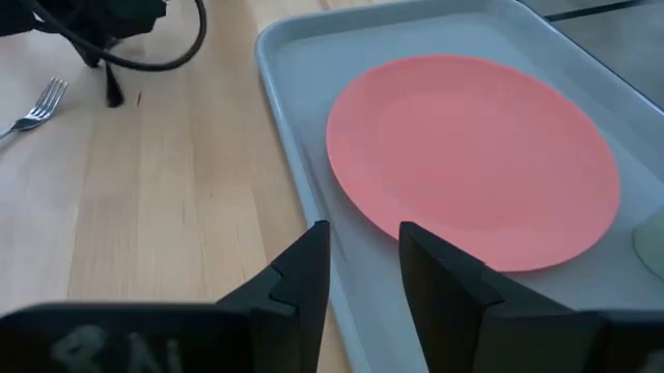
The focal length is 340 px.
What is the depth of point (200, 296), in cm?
23.2
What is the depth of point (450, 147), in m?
0.31
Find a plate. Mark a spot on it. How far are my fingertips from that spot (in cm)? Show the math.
Where the fingertips would meet: pixel (363, 244), depth: about 10.9 cm
Plate: pixel (472, 155), depth: about 30.3 cm
Forward = object depth - fingertip depth = 30.3 - 10.9 = 19.4 cm
Right of the fingertips: about 11.7 cm
Down from the fingertips: about -4.6 cm
Straight-line distance = sqrt(forward^2 + right^2 + down^2) = sqrt(19.4^2 + 11.7^2 + (-4.6)^2) = 23.1 cm
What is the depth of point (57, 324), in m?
0.03
